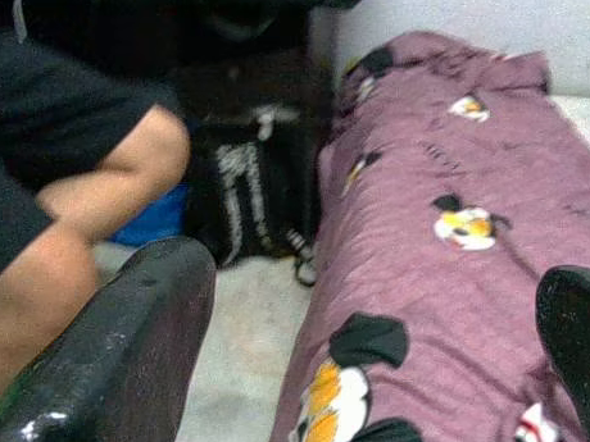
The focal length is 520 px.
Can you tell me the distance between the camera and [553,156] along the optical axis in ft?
3.03

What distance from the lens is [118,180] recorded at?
31.14 inches

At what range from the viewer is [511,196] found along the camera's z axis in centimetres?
81.0

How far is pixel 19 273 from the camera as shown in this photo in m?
0.57

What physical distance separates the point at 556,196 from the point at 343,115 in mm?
616

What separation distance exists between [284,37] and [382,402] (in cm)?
76.0

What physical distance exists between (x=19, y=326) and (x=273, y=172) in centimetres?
72.2

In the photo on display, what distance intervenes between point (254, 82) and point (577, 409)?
1056 millimetres

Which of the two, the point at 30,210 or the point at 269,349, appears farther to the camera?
the point at 269,349

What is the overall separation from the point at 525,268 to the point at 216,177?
74.0cm

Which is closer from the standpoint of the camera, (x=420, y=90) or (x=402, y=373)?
(x=402, y=373)

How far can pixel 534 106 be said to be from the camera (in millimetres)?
1123

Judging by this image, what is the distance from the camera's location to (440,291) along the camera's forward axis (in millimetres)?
622

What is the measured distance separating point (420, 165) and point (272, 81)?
371mm

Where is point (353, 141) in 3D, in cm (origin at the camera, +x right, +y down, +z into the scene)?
(12.7, -17.1, 112.6)

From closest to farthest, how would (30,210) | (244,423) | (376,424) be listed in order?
(376,424), (30,210), (244,423)

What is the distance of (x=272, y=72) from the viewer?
106.9cm

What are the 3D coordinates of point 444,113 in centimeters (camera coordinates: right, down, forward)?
(30.9, -22.2, 106.0)

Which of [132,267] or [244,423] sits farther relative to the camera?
[244,423]

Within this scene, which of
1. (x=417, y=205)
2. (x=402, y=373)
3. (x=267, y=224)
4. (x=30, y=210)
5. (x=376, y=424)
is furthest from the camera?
(x=267, y=224)

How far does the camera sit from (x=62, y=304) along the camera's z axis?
23.03 inches

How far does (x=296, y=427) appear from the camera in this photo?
554mm

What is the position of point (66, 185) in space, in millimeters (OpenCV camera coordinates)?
(-325, -50, 779)
